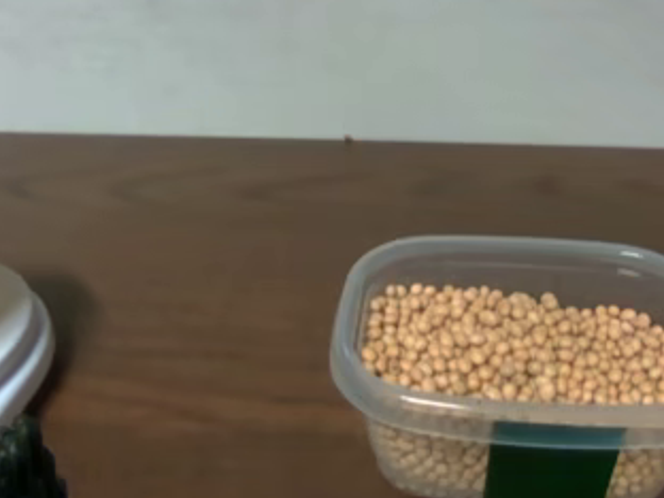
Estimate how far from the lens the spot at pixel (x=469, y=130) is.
60 cm
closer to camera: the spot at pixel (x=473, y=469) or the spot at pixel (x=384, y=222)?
the spot at pixel (x=473, y=469)
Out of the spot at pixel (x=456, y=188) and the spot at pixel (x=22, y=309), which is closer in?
the spot at pixel (x=22, y=309)
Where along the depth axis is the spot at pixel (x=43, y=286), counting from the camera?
45 cm
